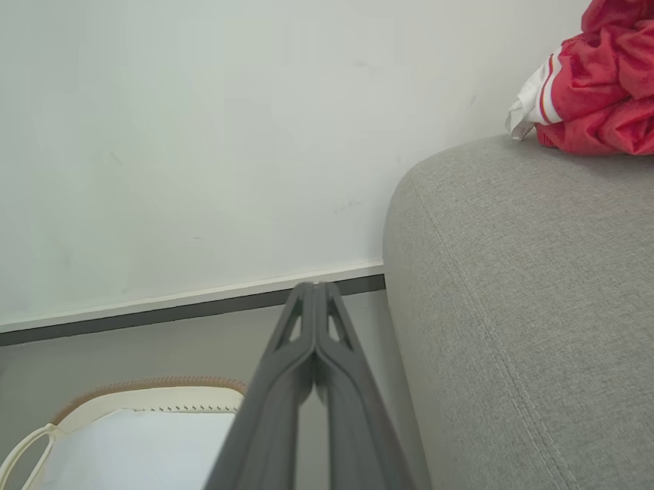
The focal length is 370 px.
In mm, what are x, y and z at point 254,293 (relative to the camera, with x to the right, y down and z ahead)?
(-155, 101, 759)

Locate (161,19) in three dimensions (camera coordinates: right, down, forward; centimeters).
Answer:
(-23.1, -31.3, 51.3)

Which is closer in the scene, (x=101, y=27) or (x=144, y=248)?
(x=101, y=27)

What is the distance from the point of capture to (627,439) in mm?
163

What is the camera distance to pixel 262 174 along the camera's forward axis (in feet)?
2.09

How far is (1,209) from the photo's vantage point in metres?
0.66

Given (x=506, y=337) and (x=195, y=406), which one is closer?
(x=506, y=337)

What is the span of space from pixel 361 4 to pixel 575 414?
0.54 meters

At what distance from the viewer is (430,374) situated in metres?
0.29

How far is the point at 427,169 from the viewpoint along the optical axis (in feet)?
1.49

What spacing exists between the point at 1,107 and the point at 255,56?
0.42 meters

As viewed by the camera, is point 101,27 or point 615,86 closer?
point 615,86

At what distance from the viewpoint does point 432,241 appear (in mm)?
354

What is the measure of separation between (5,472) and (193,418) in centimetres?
21.3

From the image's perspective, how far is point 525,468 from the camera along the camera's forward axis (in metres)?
0.18

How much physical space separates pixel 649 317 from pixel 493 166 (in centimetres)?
22.3

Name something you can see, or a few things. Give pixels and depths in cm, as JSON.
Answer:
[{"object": "cream basket", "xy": [64, 451], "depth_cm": 44.7}, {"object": "grey seat", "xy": [592, 331], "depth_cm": 20.8}]

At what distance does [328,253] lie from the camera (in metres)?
0.73
